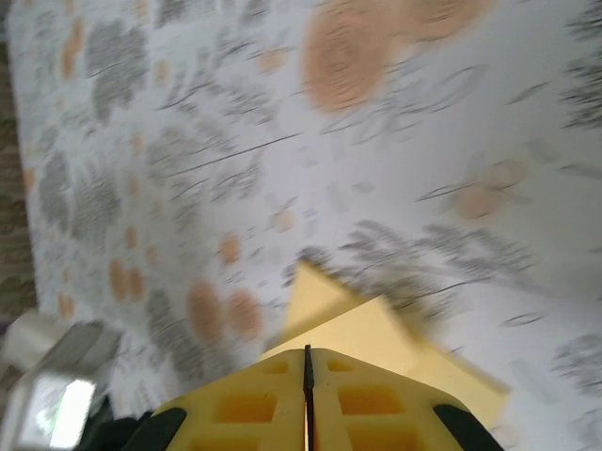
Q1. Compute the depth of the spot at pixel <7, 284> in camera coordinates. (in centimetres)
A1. Approximately 61.8 cm.

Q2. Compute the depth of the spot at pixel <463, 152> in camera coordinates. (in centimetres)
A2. Approximately 11.7 cm.

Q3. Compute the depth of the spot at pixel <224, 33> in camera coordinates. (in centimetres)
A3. Approximately 19.6 cm.

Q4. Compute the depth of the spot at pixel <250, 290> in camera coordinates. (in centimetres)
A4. Approximately 20.0 cm.

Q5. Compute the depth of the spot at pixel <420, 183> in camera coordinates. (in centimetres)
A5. Approximately 12.8 cm.

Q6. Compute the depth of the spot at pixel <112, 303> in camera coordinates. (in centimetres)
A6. Approximately 35.0 cm.

